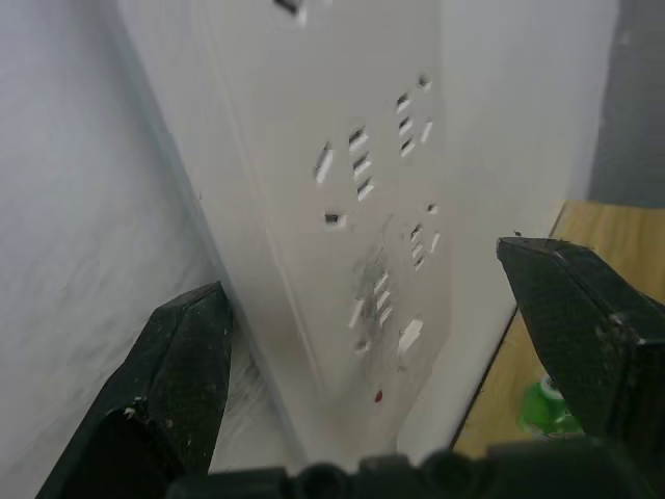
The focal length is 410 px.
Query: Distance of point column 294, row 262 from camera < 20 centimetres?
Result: yes
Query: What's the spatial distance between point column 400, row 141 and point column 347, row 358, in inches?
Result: approximately 2.6 inches
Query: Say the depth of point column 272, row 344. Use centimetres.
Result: approximately 10.1 centimetres
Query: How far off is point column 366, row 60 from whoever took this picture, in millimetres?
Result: approximately 99 millimetres
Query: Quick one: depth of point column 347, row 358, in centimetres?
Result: approximately 12.0 centimetres
